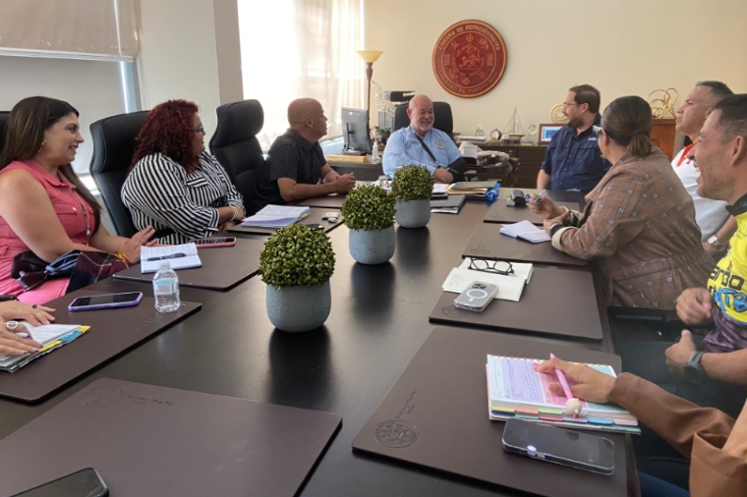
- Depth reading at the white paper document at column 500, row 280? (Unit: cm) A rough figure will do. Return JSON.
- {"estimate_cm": 154}
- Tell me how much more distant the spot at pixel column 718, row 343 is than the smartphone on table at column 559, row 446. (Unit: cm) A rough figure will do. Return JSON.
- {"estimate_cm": 50}
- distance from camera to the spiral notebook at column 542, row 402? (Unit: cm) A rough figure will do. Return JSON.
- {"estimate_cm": 108}
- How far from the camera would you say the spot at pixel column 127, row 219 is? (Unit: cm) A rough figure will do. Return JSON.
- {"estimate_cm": 221}
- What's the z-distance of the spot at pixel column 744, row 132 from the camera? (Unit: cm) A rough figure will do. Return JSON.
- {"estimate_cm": 144}
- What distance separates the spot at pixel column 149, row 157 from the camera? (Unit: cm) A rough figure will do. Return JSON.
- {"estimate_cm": 216}
